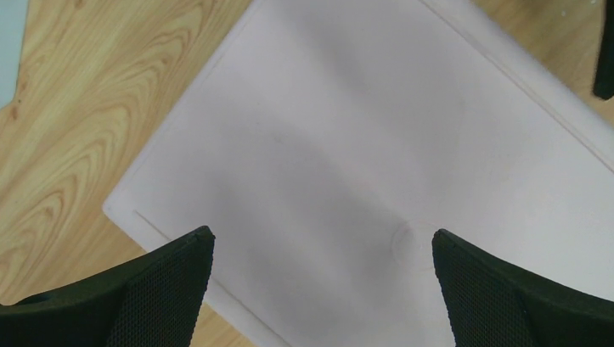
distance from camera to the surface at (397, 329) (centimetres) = 17
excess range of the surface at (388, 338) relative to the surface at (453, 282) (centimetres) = 5
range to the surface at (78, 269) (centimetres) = 29
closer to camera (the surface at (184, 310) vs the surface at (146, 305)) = surface at (146, 305)
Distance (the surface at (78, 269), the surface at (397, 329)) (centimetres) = 25
